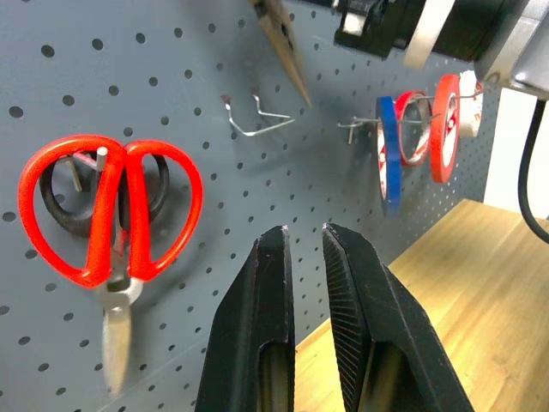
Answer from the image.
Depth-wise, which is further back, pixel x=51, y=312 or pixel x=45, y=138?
Pixel x=51, y=312
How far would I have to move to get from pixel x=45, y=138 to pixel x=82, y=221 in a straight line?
1.9 inches
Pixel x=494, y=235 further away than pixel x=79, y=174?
Yes
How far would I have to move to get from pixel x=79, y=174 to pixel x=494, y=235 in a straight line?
21.7 inches
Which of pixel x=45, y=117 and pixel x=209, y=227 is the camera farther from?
Pixel x=209, y=227
